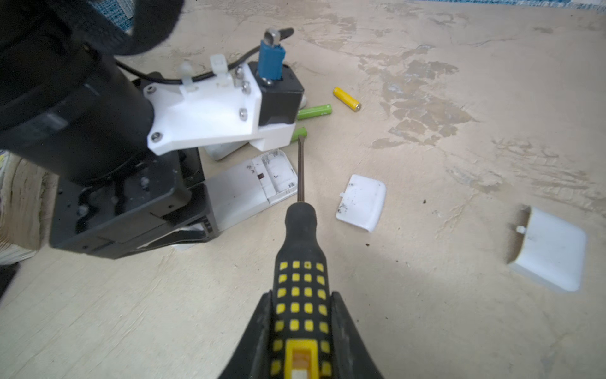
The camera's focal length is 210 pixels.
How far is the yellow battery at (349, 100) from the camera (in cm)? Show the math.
Real size ≈ 4.3 cm
Edge pixels: (334, 88), (360, 109)
Size in the image = √((360 − 334)² + (109 − 88)²) = 33 px
Depth = focal length × real size / size in the image = 210 × 4.3 / 33 = 27.4 cm
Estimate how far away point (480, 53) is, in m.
0.29
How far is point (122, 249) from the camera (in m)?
0.12
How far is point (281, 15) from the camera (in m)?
0.41
